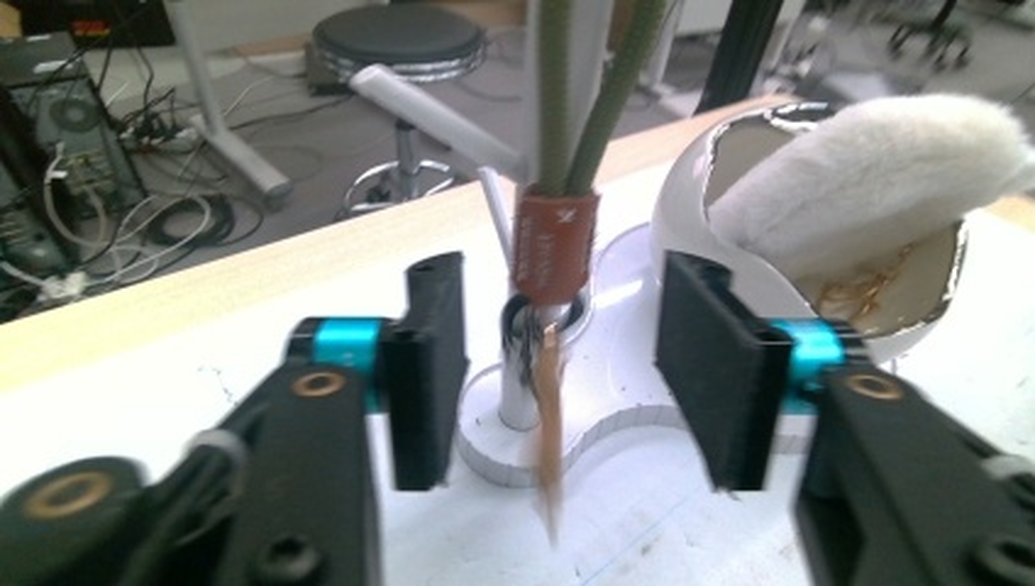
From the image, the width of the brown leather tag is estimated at 0.022 m.
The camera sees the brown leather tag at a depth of 0.150 m.
